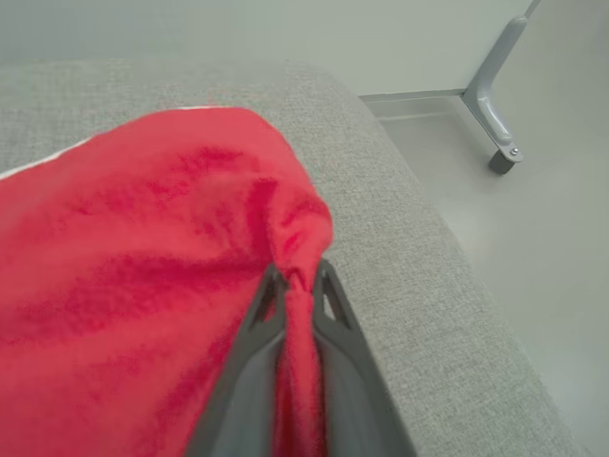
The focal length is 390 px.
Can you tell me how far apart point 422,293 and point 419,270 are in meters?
0.015

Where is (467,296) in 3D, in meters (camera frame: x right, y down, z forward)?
(0.096, 0.040, 0.234)

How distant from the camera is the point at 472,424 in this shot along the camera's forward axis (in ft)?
0.633

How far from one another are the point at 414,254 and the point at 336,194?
0.060 metres

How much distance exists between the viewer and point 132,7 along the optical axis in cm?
50.8

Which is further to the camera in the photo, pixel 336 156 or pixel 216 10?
pixel 216 10

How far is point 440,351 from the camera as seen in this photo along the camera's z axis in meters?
0.208

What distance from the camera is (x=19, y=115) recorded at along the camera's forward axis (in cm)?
21.9

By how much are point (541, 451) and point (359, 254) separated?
0.131 meters

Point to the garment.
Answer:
[54,298]

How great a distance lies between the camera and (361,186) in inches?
10.19

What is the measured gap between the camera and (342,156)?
0.899ft

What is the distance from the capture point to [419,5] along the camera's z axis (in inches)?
25.49

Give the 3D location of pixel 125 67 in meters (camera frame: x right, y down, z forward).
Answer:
(-0.126, -0.113, 0.269)

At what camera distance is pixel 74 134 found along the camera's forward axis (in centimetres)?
21.9

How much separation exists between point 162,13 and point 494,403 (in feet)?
1.912

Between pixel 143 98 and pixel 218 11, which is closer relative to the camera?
pixel 143 98

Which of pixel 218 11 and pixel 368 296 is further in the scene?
pixel 218 11
